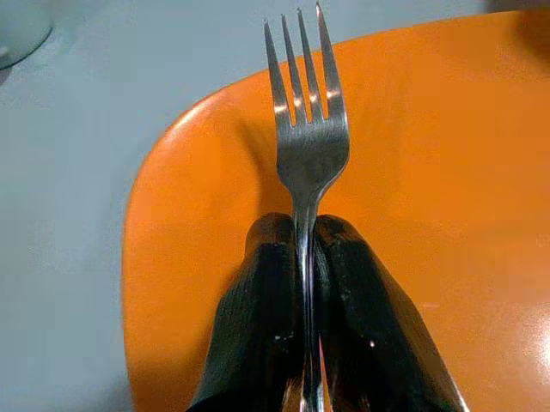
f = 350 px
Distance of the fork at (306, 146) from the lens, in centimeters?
11.3 cm
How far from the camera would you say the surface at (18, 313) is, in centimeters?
13.3 cm
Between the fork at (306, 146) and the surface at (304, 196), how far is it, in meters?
0.019 m
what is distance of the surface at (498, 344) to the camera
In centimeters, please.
9.4 cm
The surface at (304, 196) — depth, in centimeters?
10.3 cm
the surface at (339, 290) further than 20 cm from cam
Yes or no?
no
